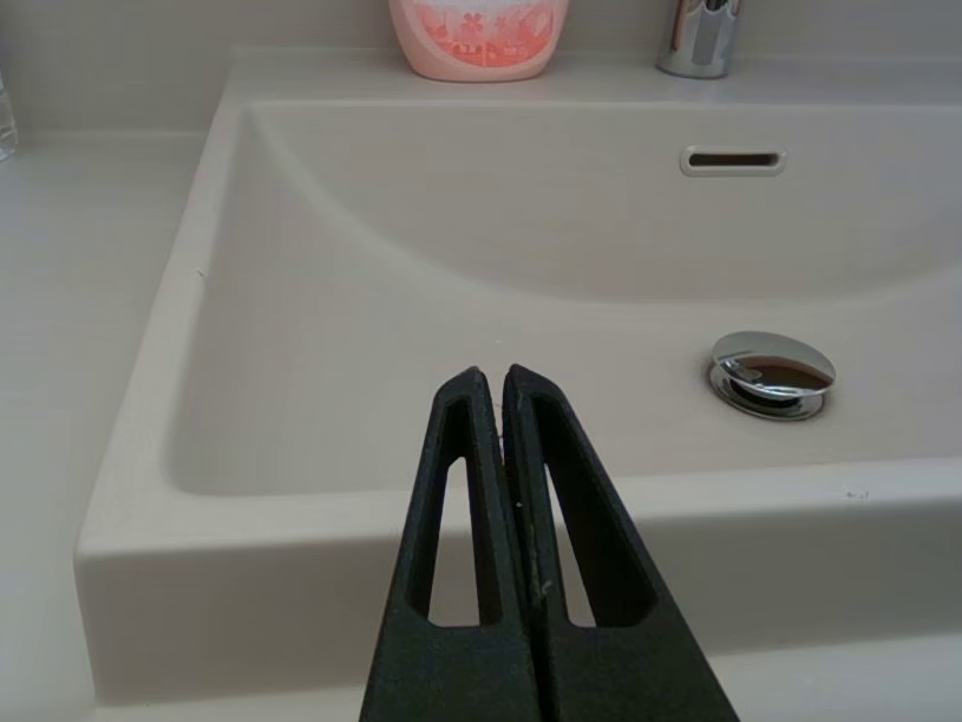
The true width of the chrome drain plug is 65 mm.
In camera coordinates, the tap has a depth of 479 mm.
Along the camera's viewing axis, the pink soap bottle is 446 mm out.
From the lens, the chrome drain plug is about 416 mm away.
